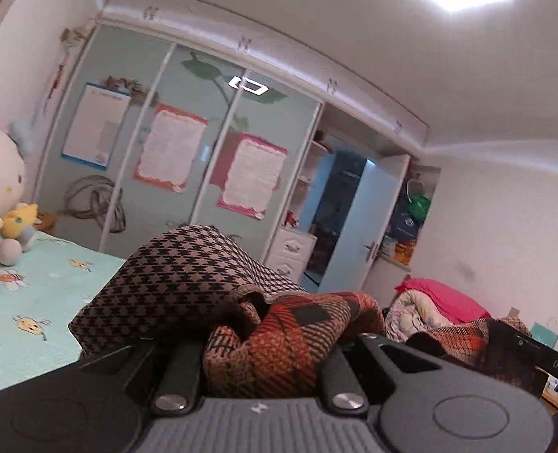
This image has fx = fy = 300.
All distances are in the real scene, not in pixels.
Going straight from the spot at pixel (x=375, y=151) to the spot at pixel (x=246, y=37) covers 6 ft.
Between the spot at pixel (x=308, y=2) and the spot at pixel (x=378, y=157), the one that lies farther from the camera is the spot at pixel (x=378, y=157).
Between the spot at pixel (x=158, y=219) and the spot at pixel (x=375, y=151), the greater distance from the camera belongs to the spot at pixel (x=375, y=151).
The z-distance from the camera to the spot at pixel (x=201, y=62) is 7 ft.
